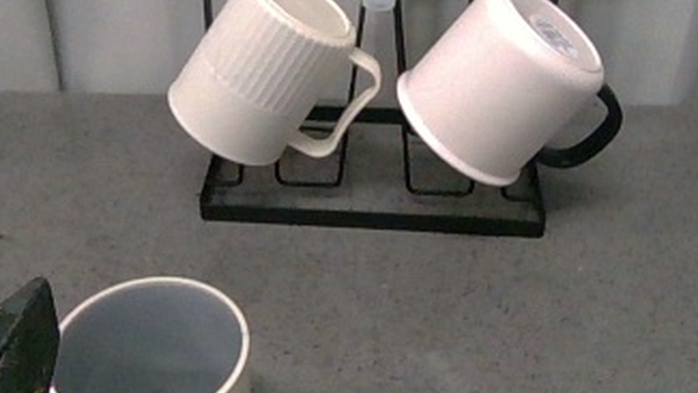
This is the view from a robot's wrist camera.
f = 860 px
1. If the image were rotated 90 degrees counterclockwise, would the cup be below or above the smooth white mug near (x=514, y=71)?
below
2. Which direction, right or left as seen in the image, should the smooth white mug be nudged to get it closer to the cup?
left
